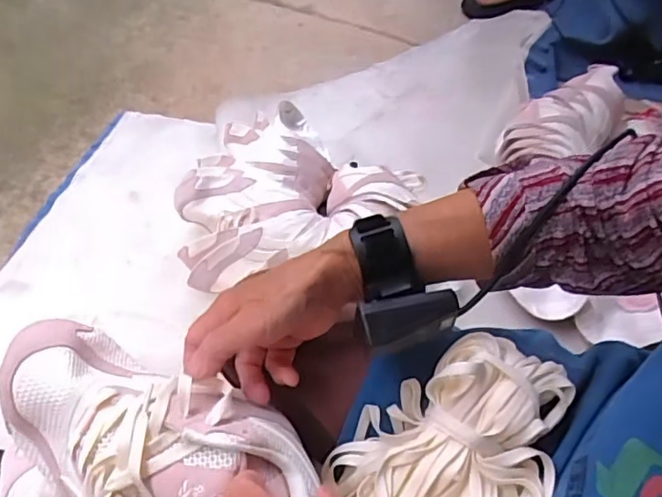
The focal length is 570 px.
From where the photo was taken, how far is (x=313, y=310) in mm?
380

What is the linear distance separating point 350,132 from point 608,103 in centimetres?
49.7

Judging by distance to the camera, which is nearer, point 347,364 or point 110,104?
point 347,364

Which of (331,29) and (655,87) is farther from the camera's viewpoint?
(331,29)

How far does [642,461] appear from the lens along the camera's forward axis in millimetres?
284

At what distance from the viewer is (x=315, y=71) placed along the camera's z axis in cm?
138.4

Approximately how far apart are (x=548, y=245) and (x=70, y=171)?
106.7 centimetres

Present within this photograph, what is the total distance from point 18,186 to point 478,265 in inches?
42.18

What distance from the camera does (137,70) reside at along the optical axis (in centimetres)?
139.8

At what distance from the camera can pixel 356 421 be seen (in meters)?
0.43

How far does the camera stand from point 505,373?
383 millimetres

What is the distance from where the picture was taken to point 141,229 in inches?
43.30

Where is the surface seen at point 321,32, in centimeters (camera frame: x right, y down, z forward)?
(-2.4, -56.1, 147.3)

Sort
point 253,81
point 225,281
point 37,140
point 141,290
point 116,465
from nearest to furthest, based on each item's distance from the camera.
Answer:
1. point 116,465
2. point 225,281
3. point 141,290
4. point 37,140
5. point 253,81

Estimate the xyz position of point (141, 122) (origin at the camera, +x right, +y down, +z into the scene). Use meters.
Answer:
(-0.422, -0.279, 1.261)

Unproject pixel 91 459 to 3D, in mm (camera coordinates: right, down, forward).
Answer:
(-150, 132, 356)

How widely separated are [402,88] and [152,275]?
2.246 ft

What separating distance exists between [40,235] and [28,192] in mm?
176

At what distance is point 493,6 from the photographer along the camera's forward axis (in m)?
1.45

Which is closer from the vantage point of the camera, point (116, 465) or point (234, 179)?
point (116, 465)

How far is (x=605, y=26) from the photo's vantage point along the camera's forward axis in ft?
4.26

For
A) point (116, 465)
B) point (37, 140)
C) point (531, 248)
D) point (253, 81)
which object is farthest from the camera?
point (253, 81)

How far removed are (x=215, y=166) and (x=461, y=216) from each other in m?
0.65
